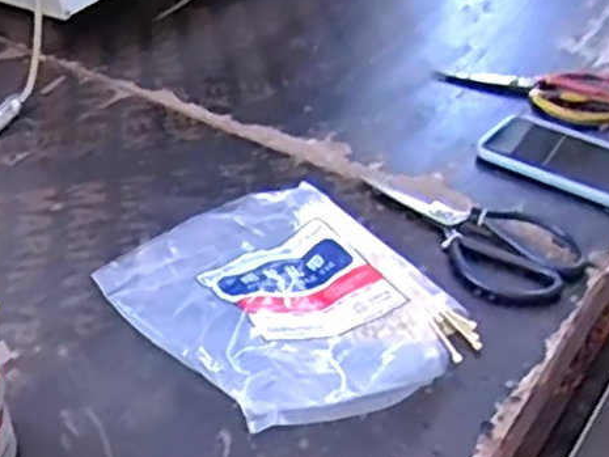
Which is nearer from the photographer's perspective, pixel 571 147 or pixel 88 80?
pixel 571 147

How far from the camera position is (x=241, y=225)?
2.237 feet

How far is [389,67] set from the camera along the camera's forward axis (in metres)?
0.915

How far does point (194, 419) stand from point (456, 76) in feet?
1.677

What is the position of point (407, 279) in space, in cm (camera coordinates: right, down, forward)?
(7.7, 3.8, 62.9)

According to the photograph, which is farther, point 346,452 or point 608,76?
point 608,76

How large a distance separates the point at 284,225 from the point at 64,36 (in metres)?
0.447

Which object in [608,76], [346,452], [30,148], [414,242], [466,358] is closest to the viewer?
[346,452]

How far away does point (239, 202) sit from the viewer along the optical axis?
2.332ft

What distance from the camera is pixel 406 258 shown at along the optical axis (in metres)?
0.641

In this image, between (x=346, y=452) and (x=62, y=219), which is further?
(x=62, y=219)

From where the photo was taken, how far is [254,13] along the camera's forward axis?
1.067m

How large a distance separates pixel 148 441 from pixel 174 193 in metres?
0.271

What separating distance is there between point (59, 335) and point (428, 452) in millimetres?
274

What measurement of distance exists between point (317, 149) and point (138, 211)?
0.184 m

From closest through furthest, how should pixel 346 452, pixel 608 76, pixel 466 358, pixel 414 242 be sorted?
pixel 346 452 → pixel 466 358 → pixel 414 242 → pixel 608 76

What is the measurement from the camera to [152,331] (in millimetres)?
579

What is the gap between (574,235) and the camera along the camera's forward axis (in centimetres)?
67.6

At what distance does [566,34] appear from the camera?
0.973m

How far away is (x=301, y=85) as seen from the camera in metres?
0.898

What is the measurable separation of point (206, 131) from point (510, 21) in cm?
42.0

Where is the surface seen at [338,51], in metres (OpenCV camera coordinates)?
(0.039, -0.205, 0.956)

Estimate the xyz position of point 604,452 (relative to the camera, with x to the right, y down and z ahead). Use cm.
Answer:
(40.3, 30.2, 117.4)
